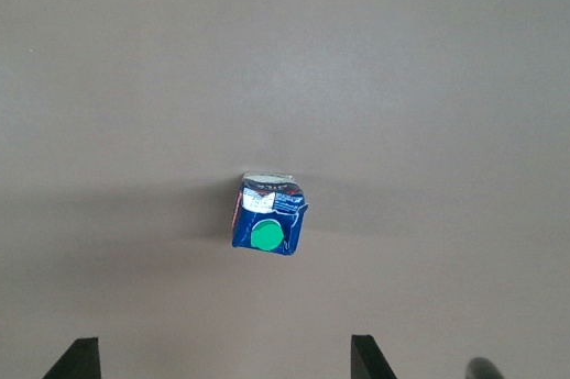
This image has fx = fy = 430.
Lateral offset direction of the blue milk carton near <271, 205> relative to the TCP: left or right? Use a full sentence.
Measured against the claw, the blue milk carton near <271, 205> lies right.
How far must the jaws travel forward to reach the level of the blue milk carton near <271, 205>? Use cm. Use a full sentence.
For the fingertips to be even with the blue milk carton near <271, 205>, the arm must advance 29 centimeters.
